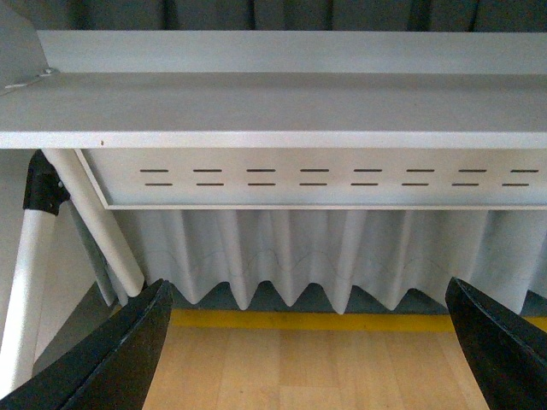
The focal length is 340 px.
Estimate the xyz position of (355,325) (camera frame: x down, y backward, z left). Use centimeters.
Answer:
(26.5, -78.2, -18.8)

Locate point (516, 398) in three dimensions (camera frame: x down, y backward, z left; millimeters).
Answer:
(41, -74, -53)

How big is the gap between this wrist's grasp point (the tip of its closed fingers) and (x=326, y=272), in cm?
65.2

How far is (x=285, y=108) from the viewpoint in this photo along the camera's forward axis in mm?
436

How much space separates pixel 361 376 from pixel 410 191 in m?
0.389

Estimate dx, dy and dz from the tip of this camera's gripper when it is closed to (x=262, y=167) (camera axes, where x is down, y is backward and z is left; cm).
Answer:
(-8.5, -41.7, 2.5)

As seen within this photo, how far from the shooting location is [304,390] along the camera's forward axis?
65.8 centimetres

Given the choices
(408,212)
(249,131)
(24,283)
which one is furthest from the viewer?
(408,212)

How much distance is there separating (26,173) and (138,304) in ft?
1.786

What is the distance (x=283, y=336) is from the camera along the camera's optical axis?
76.3 cm

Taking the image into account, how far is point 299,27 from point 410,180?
11.80 inches

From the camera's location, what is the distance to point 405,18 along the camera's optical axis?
0.528m

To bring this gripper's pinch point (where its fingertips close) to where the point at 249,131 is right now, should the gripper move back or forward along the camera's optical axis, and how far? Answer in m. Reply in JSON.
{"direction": "forward", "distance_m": 0.292}

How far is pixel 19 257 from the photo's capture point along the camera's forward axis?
453 millimetres

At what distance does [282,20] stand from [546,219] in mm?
586

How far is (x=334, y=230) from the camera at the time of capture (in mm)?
666

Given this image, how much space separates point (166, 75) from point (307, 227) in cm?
36.3

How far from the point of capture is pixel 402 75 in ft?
1.780

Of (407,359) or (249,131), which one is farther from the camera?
(407,359)

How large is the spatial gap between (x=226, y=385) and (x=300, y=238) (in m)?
0.325

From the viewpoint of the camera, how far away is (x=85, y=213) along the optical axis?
54.0cm

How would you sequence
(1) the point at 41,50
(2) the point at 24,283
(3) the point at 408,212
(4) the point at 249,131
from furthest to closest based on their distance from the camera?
(3) the point at 408,212 > (1) the point at 41,50 > (2) the point at 24,283 > (4) the point at 249,131

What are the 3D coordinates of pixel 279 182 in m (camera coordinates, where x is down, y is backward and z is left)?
(-0.045, -0.556, -0.009)

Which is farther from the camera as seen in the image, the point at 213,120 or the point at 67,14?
the point at 67,14

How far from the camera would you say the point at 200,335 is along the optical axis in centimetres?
76.5

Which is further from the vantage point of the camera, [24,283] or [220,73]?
[220,73]

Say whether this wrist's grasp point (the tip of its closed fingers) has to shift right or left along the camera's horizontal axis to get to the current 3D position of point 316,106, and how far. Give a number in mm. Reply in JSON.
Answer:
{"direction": "right", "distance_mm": 48}
